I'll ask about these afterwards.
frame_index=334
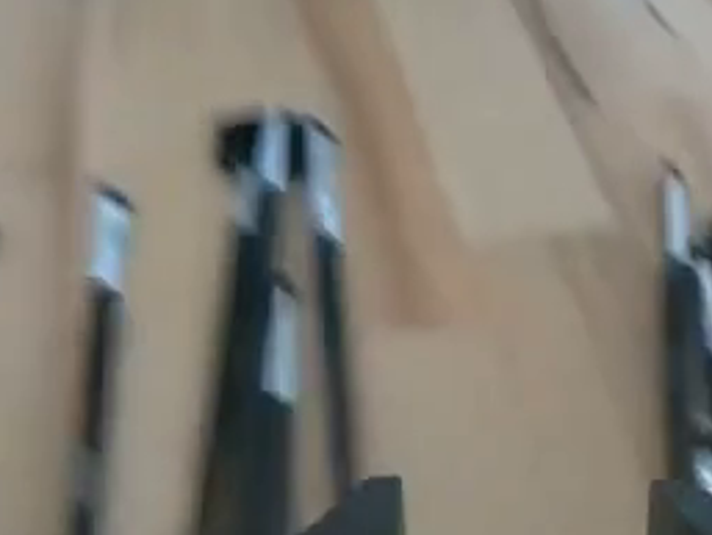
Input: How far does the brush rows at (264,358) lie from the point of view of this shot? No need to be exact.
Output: 198 mm.
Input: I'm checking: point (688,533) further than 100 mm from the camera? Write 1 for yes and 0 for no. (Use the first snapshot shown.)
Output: 0
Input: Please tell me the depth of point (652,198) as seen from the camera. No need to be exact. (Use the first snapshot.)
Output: 236 mm.
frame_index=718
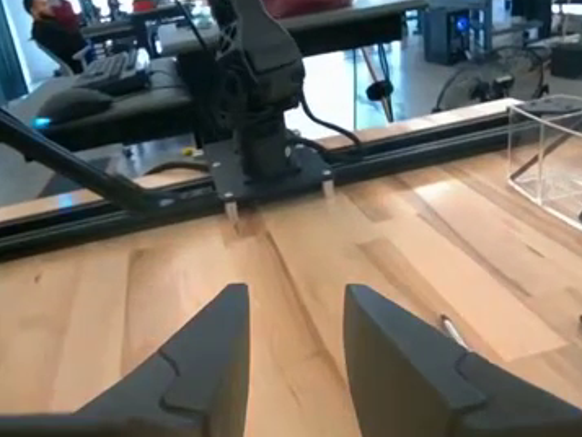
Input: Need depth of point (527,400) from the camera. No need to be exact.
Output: 64 mm.
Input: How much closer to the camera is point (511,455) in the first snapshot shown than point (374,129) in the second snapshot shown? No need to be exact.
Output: 538 mm.
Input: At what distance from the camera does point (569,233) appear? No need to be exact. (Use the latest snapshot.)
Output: 436 mm.
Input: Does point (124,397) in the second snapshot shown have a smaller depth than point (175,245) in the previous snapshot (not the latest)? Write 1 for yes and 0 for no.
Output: 1
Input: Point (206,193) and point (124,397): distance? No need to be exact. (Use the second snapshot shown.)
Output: 518 mm.
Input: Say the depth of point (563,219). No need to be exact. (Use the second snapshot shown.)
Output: 458 mm.
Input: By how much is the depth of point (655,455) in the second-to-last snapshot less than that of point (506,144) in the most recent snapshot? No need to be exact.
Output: 442 mm.
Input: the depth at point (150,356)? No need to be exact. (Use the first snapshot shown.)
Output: 202 mm.
